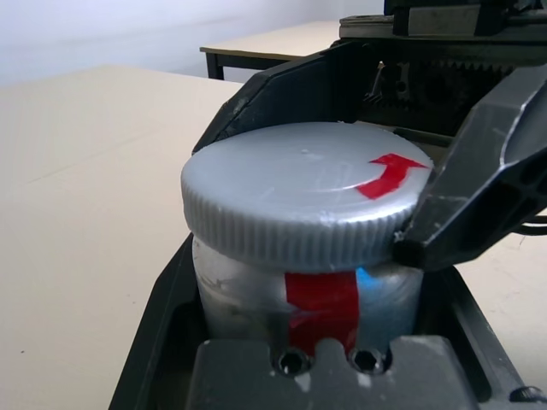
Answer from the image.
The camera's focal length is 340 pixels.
How far does the spot at (199,301) lie from the point of view of this shot? Round it. Don't use digits. Eight centimetres
Give me the range from the camera to the bottle at (308,299). Round it. Don't use digits. Seven centimetres
For this image, is the camera closer to the spot at (319,190) or not, when compared with the spot at (532,21)? Write 1 for yes and 0 for no. 1
Am I right that the spot at (331,228) is closer to the camera than the spot at (202,318), or not? Write 1 for yes and 0 for no. 1
Could you estimate how far the spot at (514,173) is from the camera? Round it. Don't use digits. Six centimetres
Compute the depth of the spot at (244,200) in camera coordinates. Round it. Don't use digits. Seven centimetres
